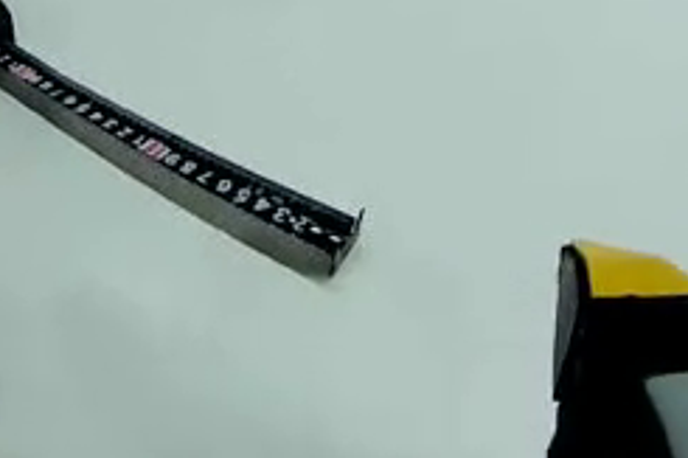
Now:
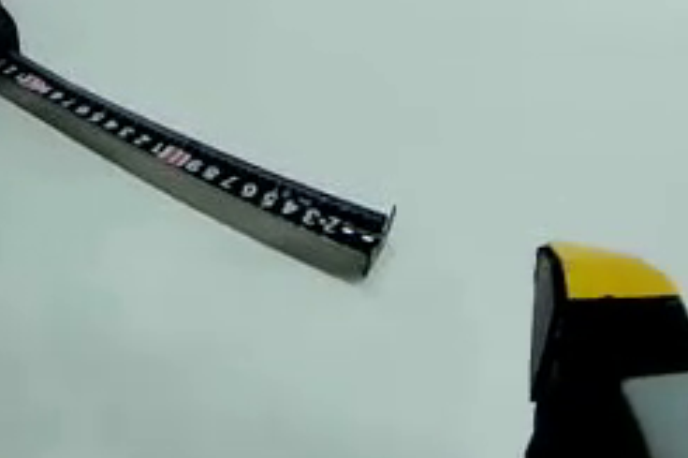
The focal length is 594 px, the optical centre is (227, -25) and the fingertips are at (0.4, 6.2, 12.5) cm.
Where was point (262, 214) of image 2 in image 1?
[236, 211]
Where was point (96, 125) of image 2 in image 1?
[82, 116]
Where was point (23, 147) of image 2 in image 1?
[14, 136]
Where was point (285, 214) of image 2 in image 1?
[256, 211]
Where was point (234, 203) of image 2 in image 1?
[210, 199]
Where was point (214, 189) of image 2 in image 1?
[191, 184]
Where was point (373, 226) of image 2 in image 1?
[342, 227]
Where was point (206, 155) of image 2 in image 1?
[184, 150]
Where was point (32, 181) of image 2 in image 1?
[22, 170]
